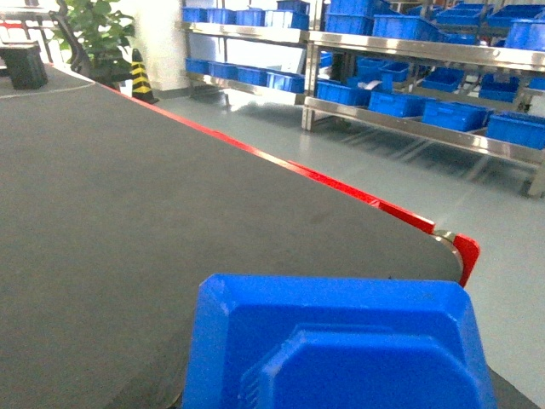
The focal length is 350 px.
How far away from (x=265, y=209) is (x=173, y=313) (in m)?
0.243

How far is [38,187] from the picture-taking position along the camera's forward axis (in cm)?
60.1

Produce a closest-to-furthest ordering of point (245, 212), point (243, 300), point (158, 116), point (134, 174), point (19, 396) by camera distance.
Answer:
1. point (243, 300)
2. point (19, 396)
3. point (245, 212)
4. point (134, 174)
5. point (158, 116)

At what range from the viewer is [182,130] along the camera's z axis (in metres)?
0.895

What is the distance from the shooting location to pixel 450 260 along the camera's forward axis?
49.3 centimetres

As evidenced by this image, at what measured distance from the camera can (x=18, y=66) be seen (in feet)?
3.881

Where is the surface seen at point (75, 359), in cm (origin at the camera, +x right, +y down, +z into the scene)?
(-18.4, 13.2, 30.9)

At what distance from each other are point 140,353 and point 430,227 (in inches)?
17.58

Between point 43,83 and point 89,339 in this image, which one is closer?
point 89,339

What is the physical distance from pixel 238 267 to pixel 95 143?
1.871 feet

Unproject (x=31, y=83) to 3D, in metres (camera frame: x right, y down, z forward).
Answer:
(-0.883, -0.462, 1.220)

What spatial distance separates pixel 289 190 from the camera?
2.039 ft

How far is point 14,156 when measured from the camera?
0.716m

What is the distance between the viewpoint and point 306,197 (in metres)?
0.600

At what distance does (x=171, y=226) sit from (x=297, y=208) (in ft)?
0.653

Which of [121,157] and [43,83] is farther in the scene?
[43,83]

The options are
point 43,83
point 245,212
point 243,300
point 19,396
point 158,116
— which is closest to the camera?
point 243,300

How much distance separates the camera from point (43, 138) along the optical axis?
0.815 metres

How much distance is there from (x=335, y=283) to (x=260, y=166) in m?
0.648

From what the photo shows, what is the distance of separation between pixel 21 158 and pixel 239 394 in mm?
841

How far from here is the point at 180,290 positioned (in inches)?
15.45

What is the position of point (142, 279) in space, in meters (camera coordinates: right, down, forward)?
(-0.161, 0.079, 0.404)

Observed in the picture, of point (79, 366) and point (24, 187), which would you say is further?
point (24, 187)
